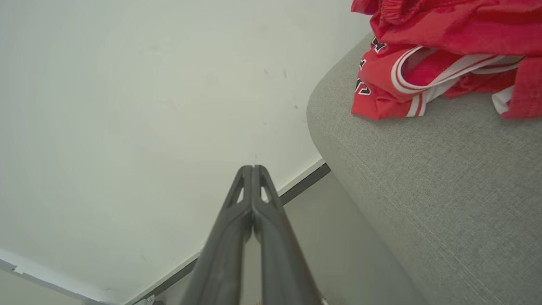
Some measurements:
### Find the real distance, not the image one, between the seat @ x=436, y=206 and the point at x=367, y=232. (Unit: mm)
418 mm

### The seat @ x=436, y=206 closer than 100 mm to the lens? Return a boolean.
false

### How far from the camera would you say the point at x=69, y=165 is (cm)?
62.6 cm

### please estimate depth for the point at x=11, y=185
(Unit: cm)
62.8 cm

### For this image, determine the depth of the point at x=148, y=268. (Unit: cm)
89.2 cm

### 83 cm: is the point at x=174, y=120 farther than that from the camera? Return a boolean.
false

